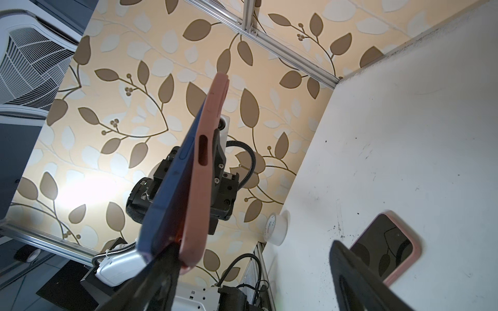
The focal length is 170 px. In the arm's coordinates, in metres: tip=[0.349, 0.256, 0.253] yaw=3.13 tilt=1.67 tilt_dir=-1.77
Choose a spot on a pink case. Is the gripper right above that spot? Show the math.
Pink case: at (199, 188)
Spot straight below the gripper: below the picture
Error right in the picture ≈ 0.017 m
Error up in the picture ≈ 0.002 m
Picture right, in the arm's axes = (cos(yaw), sin(yaw)) = (cos(3.13), sin(3.13)) = (-1.000, 0.012)
Picture up, in the arm's axes = (-sin(yaw), cos(yaw)) = (-0.012, -1.000)
Move = error right × picture right + error up × picture up = 0.017 × (-1.000, 0.012) + 0.002 × (-0.012, -1.000) = (-0.017, -0.002) m
New position = tip + move = (0.349, 0.256) + (-0.017, -0.002) = (0.332, 0.254) m
Length of the move = √((-0.017)² + (-0.002)²) = 0.017 m
Lined up (within 0.02 m)? 0.017 < 0.02, so yes
